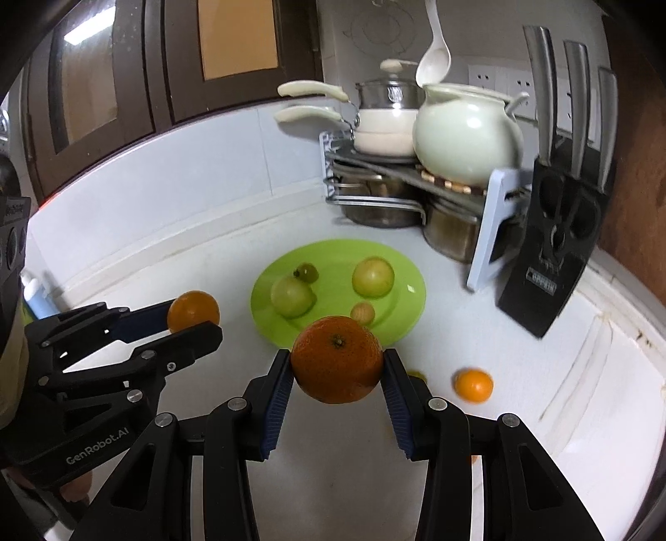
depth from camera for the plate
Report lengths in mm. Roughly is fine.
In this image, the depth of the plate is roughly 311 millimetres.
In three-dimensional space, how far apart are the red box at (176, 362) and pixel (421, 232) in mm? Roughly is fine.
This image doesn't seem to have a red box in it.
